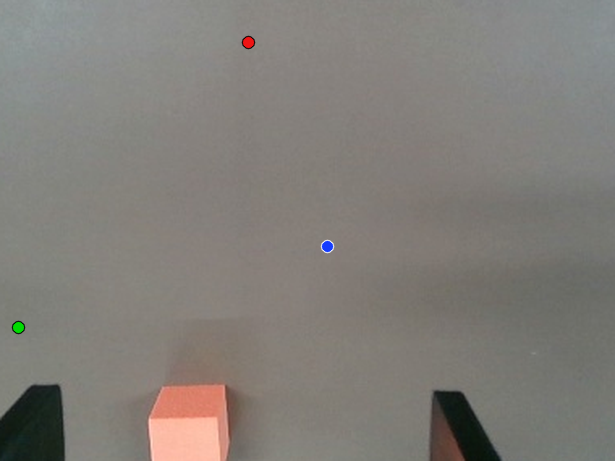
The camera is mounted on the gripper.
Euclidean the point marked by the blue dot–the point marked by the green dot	29.8 cm
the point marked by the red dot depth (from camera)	52.1 cm
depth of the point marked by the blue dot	57.3 cm
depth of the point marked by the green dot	58.6 cm
